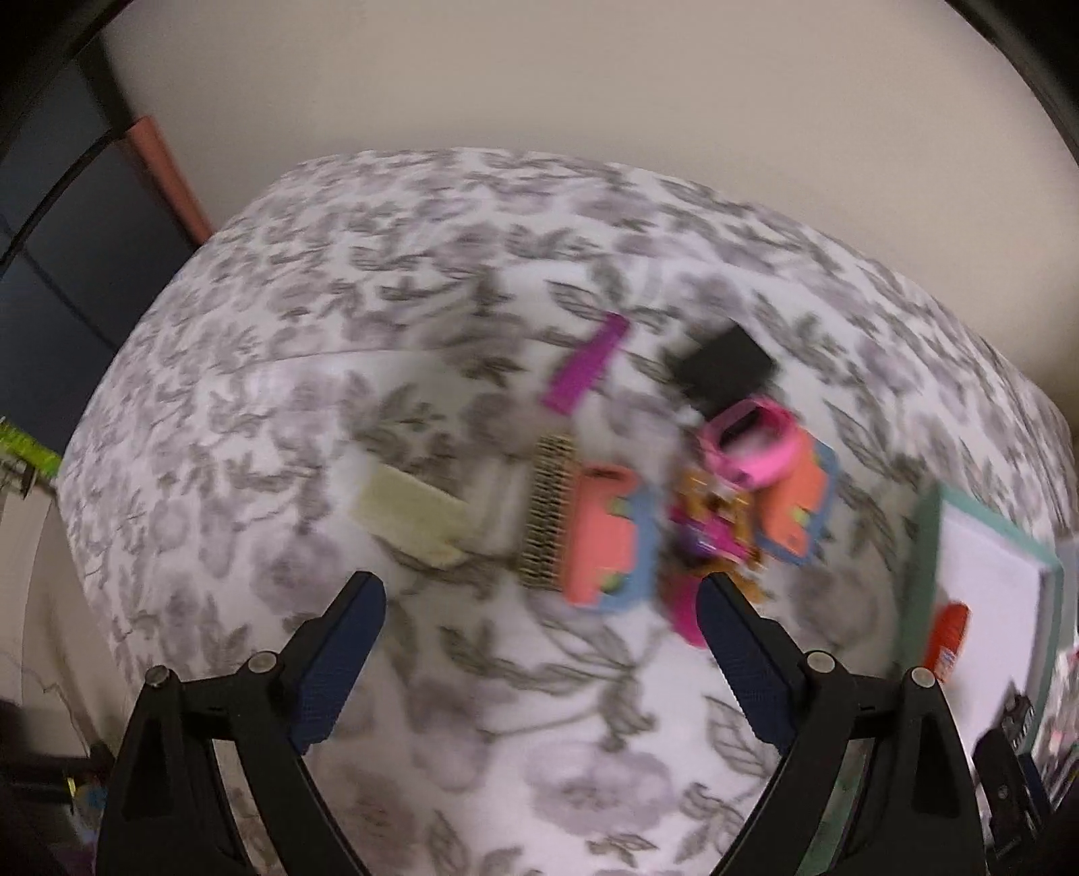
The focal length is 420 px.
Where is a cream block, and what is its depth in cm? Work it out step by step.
Position in the image: (411, 515)
Edges: (400, 551), (432, 487)
Size in the image = √((432 − 400)² + (551 − 487)²) = 72 px
True size ≈ 4.1 cm
Depth = focal length × true size ÷ size in the image = 420 × 4.1 ÷ 72 = 23.9 cm
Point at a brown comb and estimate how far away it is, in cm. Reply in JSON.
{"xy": [548, 509], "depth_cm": 20.3}
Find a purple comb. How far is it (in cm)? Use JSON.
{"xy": [585, 363], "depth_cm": 24.3}
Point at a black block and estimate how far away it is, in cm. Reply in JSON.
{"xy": [724, 363], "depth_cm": 21.4}
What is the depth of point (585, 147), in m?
0.37
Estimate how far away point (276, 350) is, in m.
0.29
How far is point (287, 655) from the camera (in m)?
0.07
